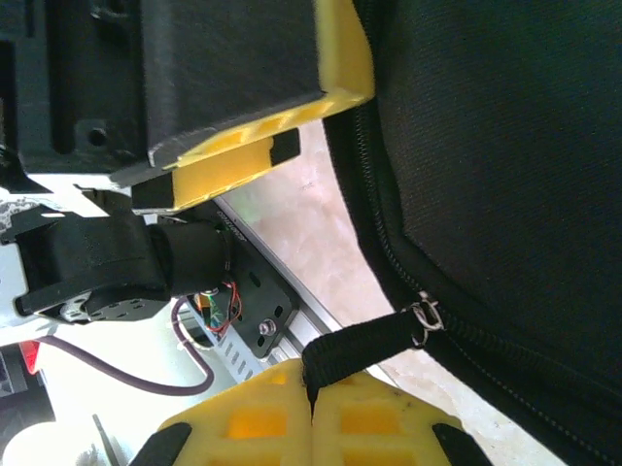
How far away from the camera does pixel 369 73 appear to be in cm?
10.3

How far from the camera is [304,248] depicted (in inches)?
11.46

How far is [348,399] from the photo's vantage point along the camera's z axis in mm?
71

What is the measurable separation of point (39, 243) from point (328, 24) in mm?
235

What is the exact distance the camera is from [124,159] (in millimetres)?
73

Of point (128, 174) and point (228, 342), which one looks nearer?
point (128, 174)

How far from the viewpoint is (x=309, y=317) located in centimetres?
29.3

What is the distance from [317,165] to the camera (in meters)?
0.280

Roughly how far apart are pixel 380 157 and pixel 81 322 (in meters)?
0.231

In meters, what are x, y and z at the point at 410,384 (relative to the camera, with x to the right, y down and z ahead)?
(0.063, 0.094, 0.241)

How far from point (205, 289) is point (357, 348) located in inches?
10.18

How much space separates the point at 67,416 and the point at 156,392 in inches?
19.80

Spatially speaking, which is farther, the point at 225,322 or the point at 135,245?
the point at 225,322

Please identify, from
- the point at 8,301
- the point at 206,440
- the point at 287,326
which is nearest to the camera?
the point at 206,440

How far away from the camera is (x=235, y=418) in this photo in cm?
6.9

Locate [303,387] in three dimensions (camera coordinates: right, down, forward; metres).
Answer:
(-0.002, 0.030, 0.077)

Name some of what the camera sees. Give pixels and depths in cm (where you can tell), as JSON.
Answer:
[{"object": "black zipper pull strap", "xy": [363, 345], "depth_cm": 8.8}, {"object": "metal ring", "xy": [422, 314]}]

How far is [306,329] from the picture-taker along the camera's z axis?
29.6 cm
